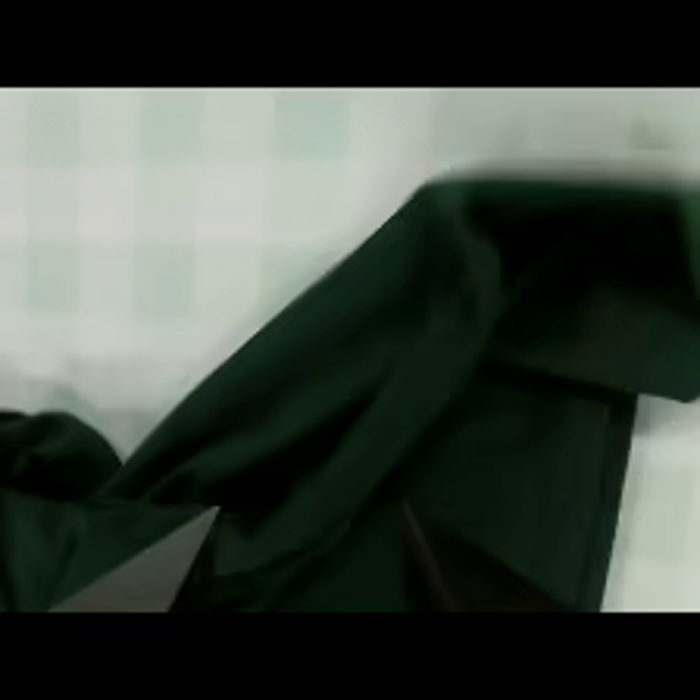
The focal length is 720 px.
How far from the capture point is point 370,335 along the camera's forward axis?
1.070ft

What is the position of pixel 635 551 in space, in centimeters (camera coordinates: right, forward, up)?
(13.9, 30.1, -6.8)

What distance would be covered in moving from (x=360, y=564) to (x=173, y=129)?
0.796 feet

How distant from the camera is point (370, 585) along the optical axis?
0.339m

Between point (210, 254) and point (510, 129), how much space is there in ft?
0.524

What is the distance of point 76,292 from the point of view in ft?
1.375

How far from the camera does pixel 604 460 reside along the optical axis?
30.1 centimetres

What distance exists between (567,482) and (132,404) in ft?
0.777

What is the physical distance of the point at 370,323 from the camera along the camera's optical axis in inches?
12.81

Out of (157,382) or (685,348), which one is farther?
(157,382)

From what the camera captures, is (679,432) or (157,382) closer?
(679,432)

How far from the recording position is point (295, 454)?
34.3 cm

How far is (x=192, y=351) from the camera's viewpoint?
38.8 centimetres

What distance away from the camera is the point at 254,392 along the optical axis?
0.344 meters

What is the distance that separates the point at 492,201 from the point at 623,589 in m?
0.173

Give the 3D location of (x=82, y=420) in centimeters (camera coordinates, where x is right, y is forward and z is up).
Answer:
(-13.1, 42.5, -1.9)

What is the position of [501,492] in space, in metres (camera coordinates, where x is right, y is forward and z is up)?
(0.087, 0.314, -0.045)

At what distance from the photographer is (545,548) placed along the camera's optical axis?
0.308m

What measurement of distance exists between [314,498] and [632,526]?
137 mm

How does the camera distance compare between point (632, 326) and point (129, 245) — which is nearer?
point (632, 326)

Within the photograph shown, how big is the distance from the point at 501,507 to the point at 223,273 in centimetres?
18.2
